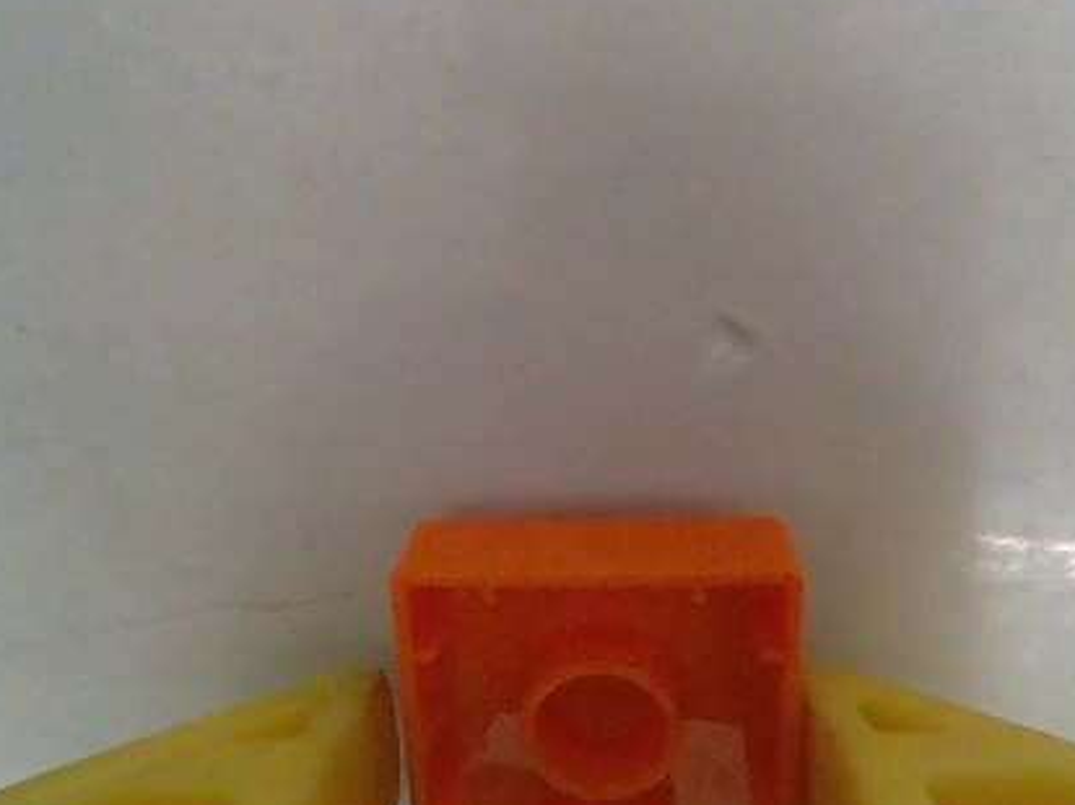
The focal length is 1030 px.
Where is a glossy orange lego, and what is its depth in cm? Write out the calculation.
Position in the image: (603, 668)
Endpoints: (406, 741), (798, 741)
Size in the image = 798 - 406 = 392 px
Real size ≈ 3.1 cm
Depth = focal length * real size / size in the image = 1030 * 3.1 / 392 = 8.1 cm
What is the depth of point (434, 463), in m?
0.090
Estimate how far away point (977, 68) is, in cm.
7.9
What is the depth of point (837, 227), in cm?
8.2
